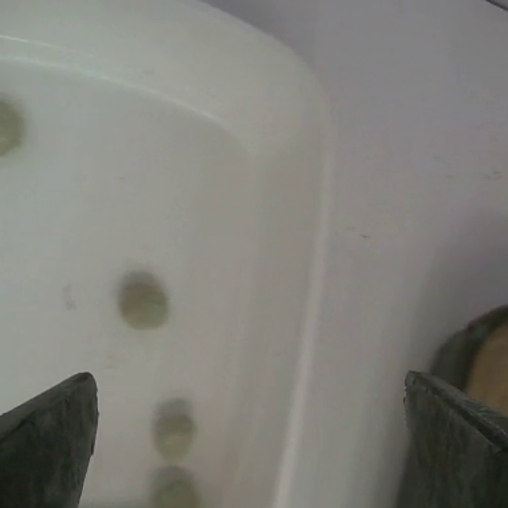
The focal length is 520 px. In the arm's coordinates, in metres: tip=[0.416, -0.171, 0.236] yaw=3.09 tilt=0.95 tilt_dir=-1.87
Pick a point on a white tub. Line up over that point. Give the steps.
White tub: at (170, 157)
Spot straight below the gripper: (153, 361)
Offset right in the picture ~ 0.013 m
Offset up in the picture ~ 0.140 m
Picture right, in the arm's axes = (cos(yaw), sin(yaw)) = (cos(3.09), sin(3.09)) = (-0.999, 0.052)
Picture up, in the arm's axes = (-sin(yaw), cos(yaw)) = (-0.052, -0.999)
Move = offset right * picture right + offset up * picture up = 0.013 * (-0.999, 0.052) + 0.140 * (-0.052, -0.999) = (-0.020, -0.139) m
Goal = tip + move = (0.416, -0.171) + (-0.020, -0.139) = (0.396, -0.310) m
Distance to move = sqrt((-0.020)**2 + (-0.139)**2) = 0.140 m
Lined up before the move (within 0.02 m)? 0.140 >= 0.02, so no
